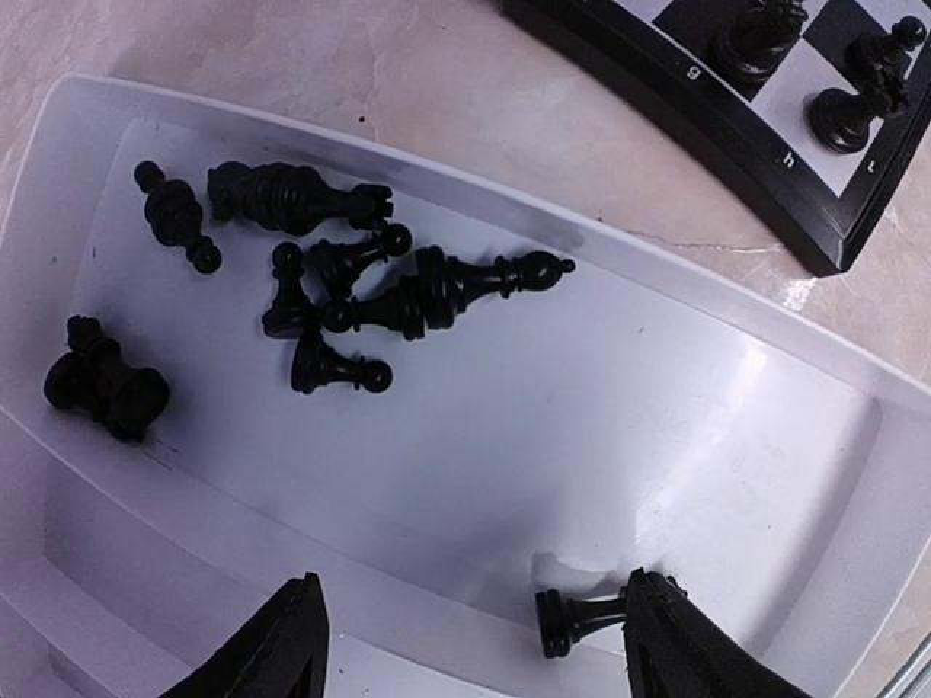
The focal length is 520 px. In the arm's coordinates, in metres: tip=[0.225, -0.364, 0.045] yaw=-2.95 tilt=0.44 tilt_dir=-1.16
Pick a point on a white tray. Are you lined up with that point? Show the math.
White tray: at (605, 425)
Going straight down, the gripper lands at: (486, 537)
Error right in the image ~ 0.030 m
Error up in the image ~ 0.030 m
Image right, in the arm's axes = (cos(yaw), sin(yaw)) = (cos(-2.95), sin(-2.95)) = (-0.982, -0.190)
Image up, in the arm's axes = (-sin(yaw), cos(yaw)) = (0.190, -0.982)
Move = error right * image right + error up * image up = 0.030 * (-0.982, -0.190) + 0.030 * (0.190, -0.982) = (-0.024, -0.035) m
Target = tip + move = (0.225, -0.364) + (-0.024, -0.035) = (0.201, -0.399) m
Length of the move = sqrt((-0.024)**2 + (-0.035)**2) = 0.042 m
Lined up (within 0.02 m)? 0.042 >= 0.02, so no
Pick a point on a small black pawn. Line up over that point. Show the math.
Small black pawn: at (172, 210)
Going straight down, the gripper lands at: (486, 537)
Error right in the image ~ -0.084 m
Error up in the image ~ 0.090 m
Image right, in the arm's axes = (cos(yaw), sin(yaw)) = (cos(-2.95), sin(-2.95)) = (-0.982, -0.190)
Image up, in the arm's axes = (-sin(yaw), cos(yaw)) = (0.190, -0.982)
Move = error right * image right + error up * image up = -0.084 * (-0.982, -0.190) + 0.090 * (0.190, -0.982) = (0.100, -0.072) m
Target = tip + move = (0.225, -0.364) + (0.100, -0.072) = (0.325, -0.436) m
Length of the move = sqrt(0.100**2 + (-0.072)**2) = 0.123 m
Already lined up (within 0.02 m)? 0.123 >= 0.02, so no
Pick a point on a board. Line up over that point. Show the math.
Board: at (822, 199)
Going straight down, the gripper lands at: (486, 537)
Error right in the image ~ 0.087 m
Error up in the image ~ 0.085 m
Image right, in the arm's axes = (cos(yaw), sin(yaw)) = (cos(-2.95), sin(-2.95)) = (-0.982, -0.190)
Image up, in the arm's axes = (-sin(yaw), cos(yaw)) = (0.190, -0.982)
Move = error right * image right + error up * image up = 0.087 * (-0.982, -0.190) + 0.085 * (0.190, -0.982) = (-0.069, -0.100) m
Target = tip + move = (0.225, -0.364) + (-0.069, -0.100) = (0.156, -0.464) m
Length of the move = sqrt((-0.069)**2 + (-0.100)**2) = 0.121 m
Already lined up (within 0.02 m)? 0.121 >= 0.02, so no
